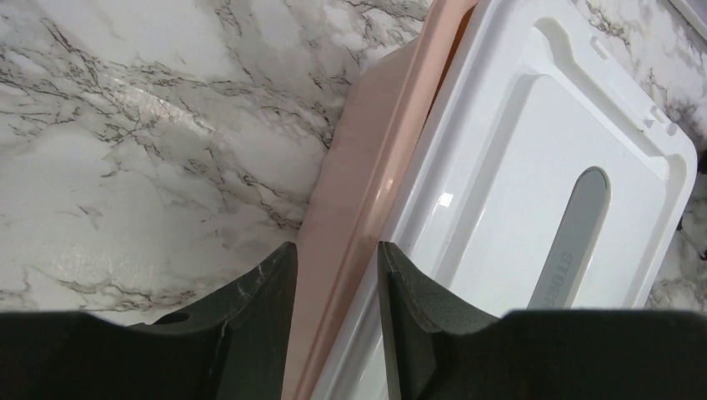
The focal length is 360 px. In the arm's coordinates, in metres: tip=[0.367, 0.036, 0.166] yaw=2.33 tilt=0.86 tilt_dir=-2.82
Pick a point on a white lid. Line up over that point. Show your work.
White lid: pixel (544, 120)
Spot straight below the gripper: (261, 208)
Error right in the picture: about 0.113 m
Error up in the picture: about 0.057 m
Picture right, in the arm's axes = (cos(yaw), sin(yaw)) = (cos(2.33), sin(2.33)) = (-0.688, 0.725)
Picture up, in the arm's axes = (-sin(yaw), cos(yaw)) = (-0.725, -0.688)
Move = error right * picture right + error up * picture up = 0.113 * (-0.688, 0.725) + 0.057 * (-0.725, -0.688) = (-0.119, 0.043) m
Target = tip + move = (0.367, 0.036) + (-0.119, 0.043) = (0.248, 0.079) m
Distance to move = sqrt((-0.119)^2 + 0.043^2) = 0.127 m
Lined up before the move (within 0.02 m)? 0.127 >= 0.02, so no
